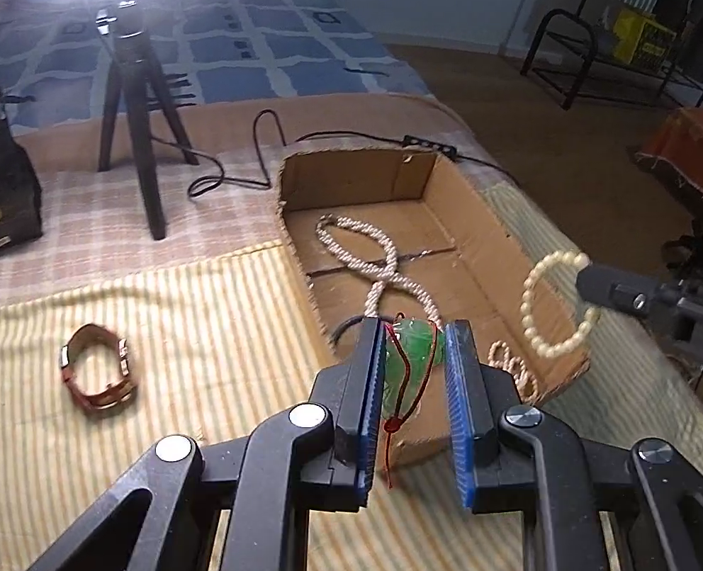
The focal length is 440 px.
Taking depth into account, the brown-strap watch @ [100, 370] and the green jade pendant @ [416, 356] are 10.2 in apart.
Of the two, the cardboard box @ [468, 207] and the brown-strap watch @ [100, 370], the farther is the cardboard box.
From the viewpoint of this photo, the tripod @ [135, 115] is 12.4 in away.
